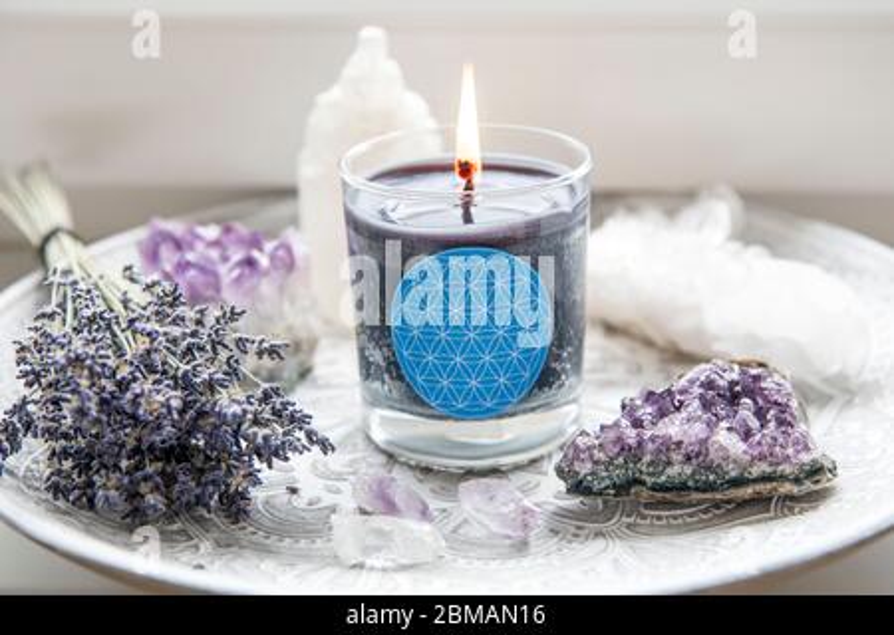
**Question:** Hey, how wide's the white crystal point at (326, 145)?
**Answer:** 4.6 cm

**Question:** Before I pick it up, is the burning candle wider than 3 cm?
**Answer:** Yes

**Question:** Does the dark purple wax stretch wider than 14 cm?
**Answer:** No

**Question:** What is the real-world size of the white crystal point at (326, 145) at its longest?
**Answer:** 10.5 cm

**Question:** Do you think the burning candle or the white crystal point at (326, 145) is closer to the camera?
**Answer:** The burning candle

**Question:** what length is the burning candle
**Answer:** 12.4 cm

